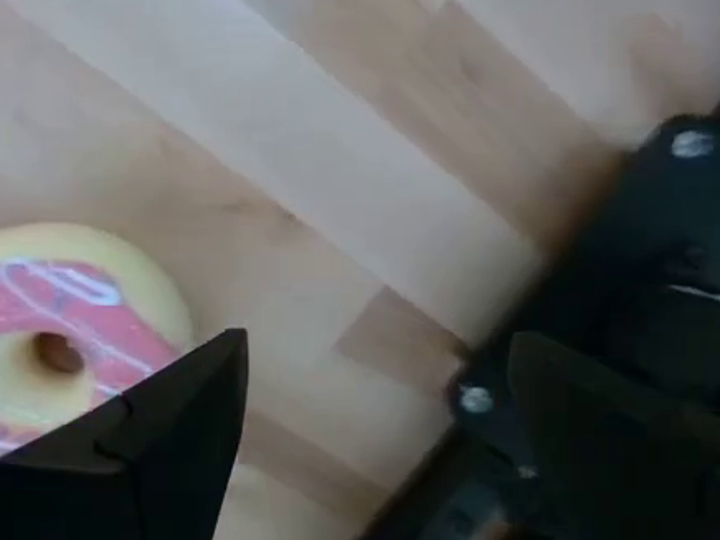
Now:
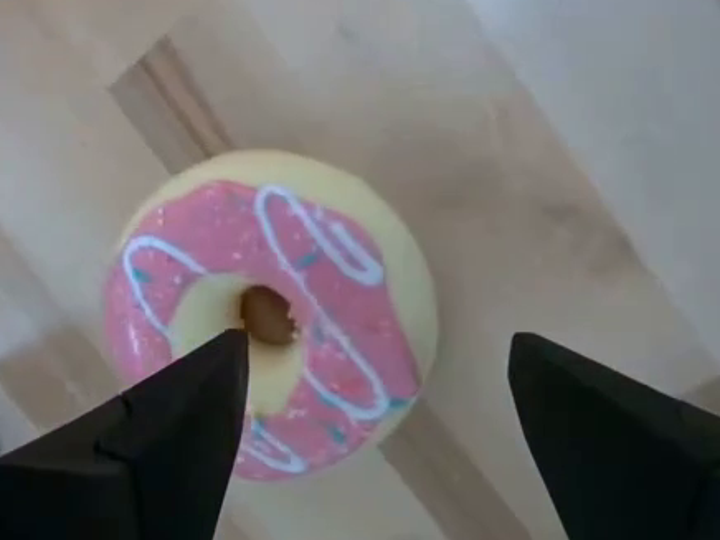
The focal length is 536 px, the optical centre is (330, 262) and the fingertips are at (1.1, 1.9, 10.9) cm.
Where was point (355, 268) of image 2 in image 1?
[97, 296]
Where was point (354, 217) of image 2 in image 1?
[81, 259]
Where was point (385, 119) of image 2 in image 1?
[86, 175]
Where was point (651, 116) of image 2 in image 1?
[268, 122]
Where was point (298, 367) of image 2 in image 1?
[89, 381]
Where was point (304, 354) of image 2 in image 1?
[90, 370]
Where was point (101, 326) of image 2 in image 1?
out of view
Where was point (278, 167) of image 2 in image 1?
[8, 242]
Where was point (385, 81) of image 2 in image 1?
[71, 148]
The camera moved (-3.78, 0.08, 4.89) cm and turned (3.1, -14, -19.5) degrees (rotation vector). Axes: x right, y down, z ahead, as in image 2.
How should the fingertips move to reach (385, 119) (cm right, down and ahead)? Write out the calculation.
Match in image 1: (86, 175)
Lens distortion: small
With the camera's turn undone = (86, 175) rotated by (-3.1, 14, 19.5) degrees = (264, 160)
Shift in x = 264 − 385 = -121 px
Pixels from centre = 264 − 330 = -66 px
Depth = (focal length × move right − pixels from centre × move ahead) ÷ shift = (536 × (-3.78) − (-66) × 4.89) ÷ (-121) = (-2026.08 − (-322.74)) ÷ (-121) = -1703.34 ÷ (-121) = 14.1 cm
Right of the camera = (x − centre x) × depth ÷ focal length = (385 − 330) × 14.1 ÷ 536 = 1.4 cm
Down from the camera = (y − centre y) × depth ÷ focal length = (119 − 262) × 14.1 ÷ 536 = -3.8 cm
Offset = (right, down, depth) − fingertips = (1.4, -3.8, 14.1) − (1.1, 1.9, 10.9) = (0.3, -5.7, 3.2) cm
If I closed now, would that point be between the fingertips? no
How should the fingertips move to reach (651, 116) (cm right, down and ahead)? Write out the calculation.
Match in image 1: (268, 122)
Lens distortion: small
With the camera's turn undone = (268, 122) rotated by (-3.1, 14, 19.5) degrees = (443, 160)
Shift in x = 443 − 651 = -208 px
Pixels from centre = 443 − 330 = 113 px
Depth = (focal length × move right − pixels from centre × move ahead) ÷ shift = (536 × (-3.78) − 113 × 4.89) ÷ (-208) = (-2026.08 − 552.57) ÷ (-208) = -2578.65 ÷ (-208) = 12.4 cm
Right of the camera = (x − centre x) × depth ÷ focal length = (651 − 330) × 12.4 ÷ 536 = 7.4 cm
Down from the camera = (y − centre y) × depth ÷ focal length = (116 − 262) × 12.4 ÷ 536 = -3.4 cm
Offset = (right, down, depth) − fingertips = (7.4, -3.4, 12.4) − (1.1, 1.9, 10.9) = (6.3, -5.3, 1.5) cm
If I closed now, would that point be between the fingertips? no
